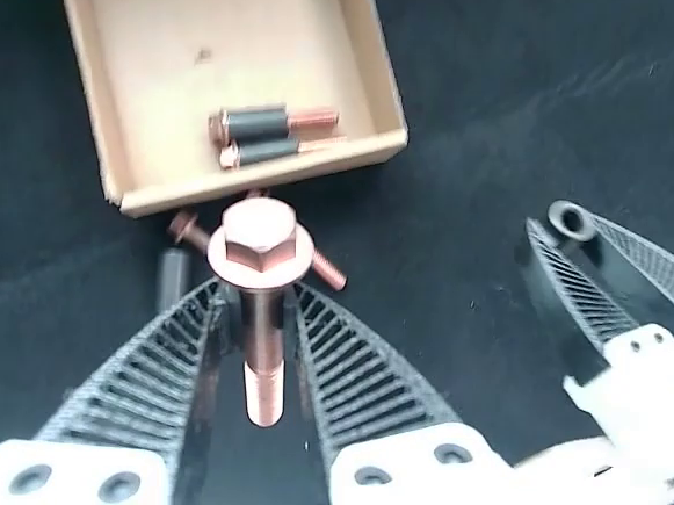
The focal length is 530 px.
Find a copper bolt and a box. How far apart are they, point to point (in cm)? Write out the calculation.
Copper bolt: at (183, 226), depth ≈ 28.3 cm
Box: at (187, 34), depth ≈ 30.1 cm
Offset across the image ≈ 10.9 cm
Depth offset = 30.1 − 28.3 = 1.8 cm
Straight-line distance = √(offset across the image² + depth offset²) = √(10.9² + 1.8²) = 11.0 cm
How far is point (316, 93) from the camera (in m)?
0.307
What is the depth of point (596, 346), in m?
0.189
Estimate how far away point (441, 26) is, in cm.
33.4
